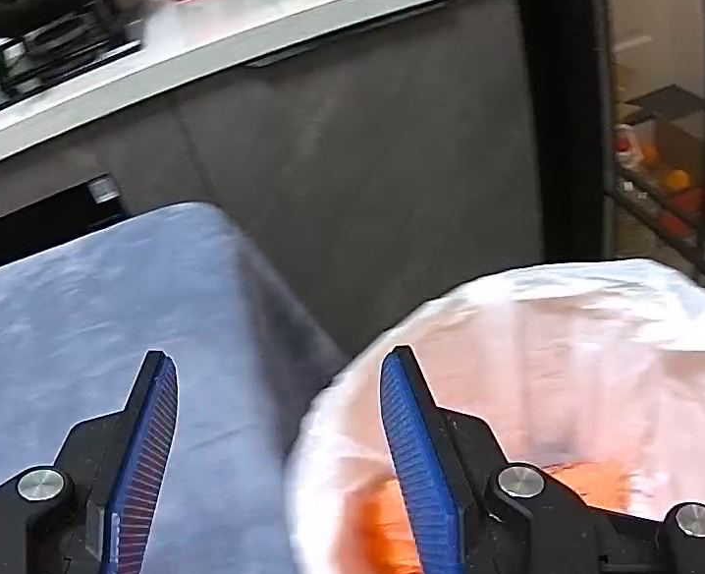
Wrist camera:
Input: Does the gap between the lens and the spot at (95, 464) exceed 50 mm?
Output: Yep
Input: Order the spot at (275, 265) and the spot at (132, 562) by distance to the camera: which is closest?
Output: The spot at (132, 562)
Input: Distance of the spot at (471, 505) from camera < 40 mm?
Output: Nope
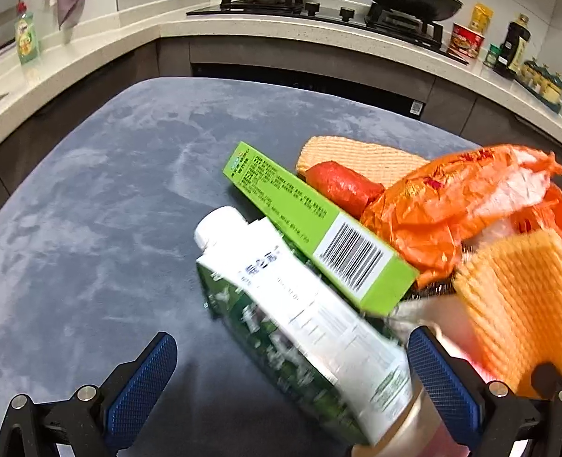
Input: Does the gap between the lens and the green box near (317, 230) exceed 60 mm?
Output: Yep
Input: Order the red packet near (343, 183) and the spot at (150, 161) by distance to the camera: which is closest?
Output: The red packet near (343, 183)
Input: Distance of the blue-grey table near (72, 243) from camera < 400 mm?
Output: Yep
